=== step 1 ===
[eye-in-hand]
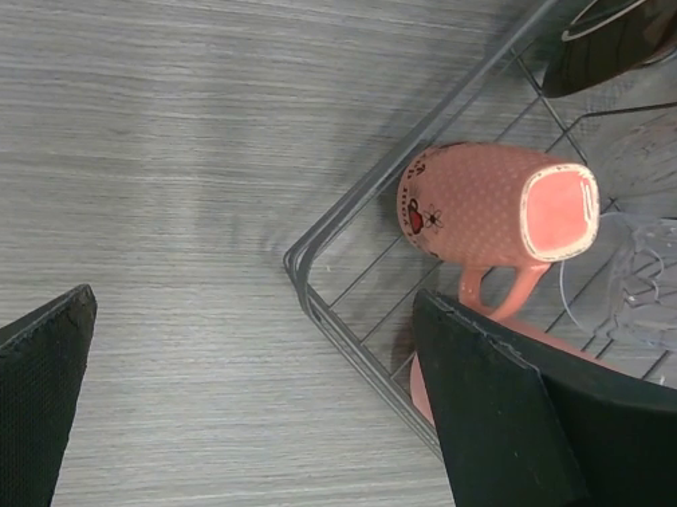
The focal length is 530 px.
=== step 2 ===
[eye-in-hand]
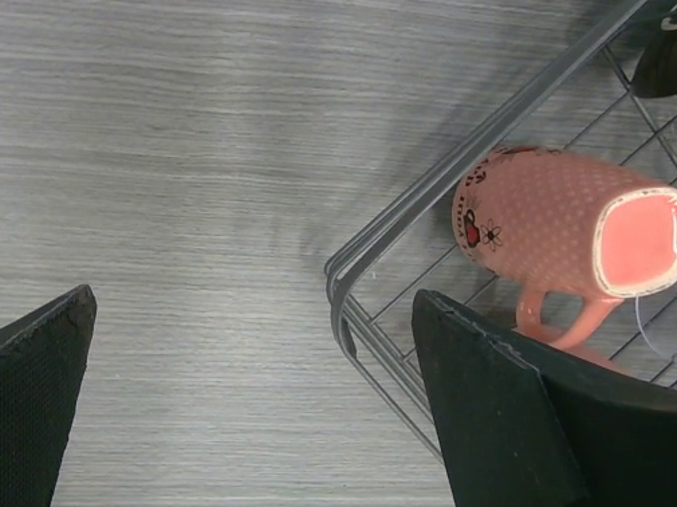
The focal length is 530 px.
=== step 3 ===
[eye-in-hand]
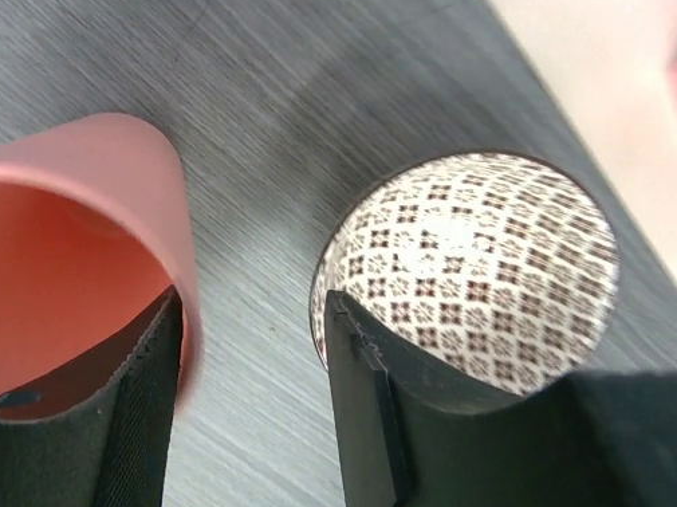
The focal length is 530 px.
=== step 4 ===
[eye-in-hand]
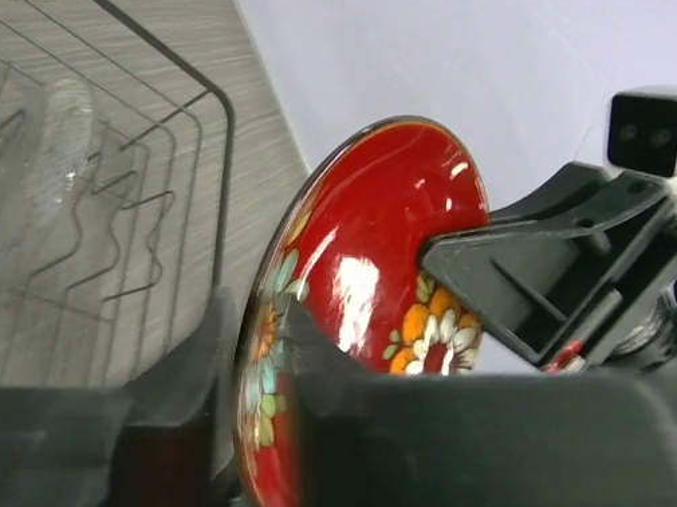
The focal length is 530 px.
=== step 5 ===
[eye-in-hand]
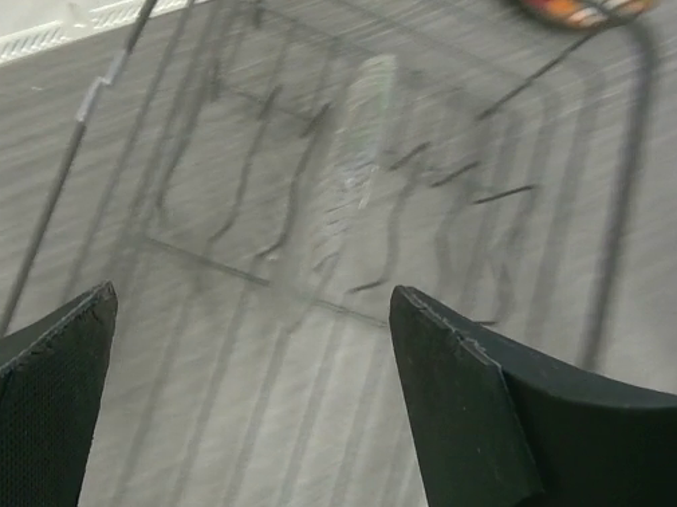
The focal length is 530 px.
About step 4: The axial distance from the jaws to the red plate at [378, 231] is 4.8 cm.
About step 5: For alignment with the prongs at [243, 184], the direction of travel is left.
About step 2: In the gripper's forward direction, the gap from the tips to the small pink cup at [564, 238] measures 5.1 cm.
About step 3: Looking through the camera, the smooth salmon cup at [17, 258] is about 18.9 cm away.
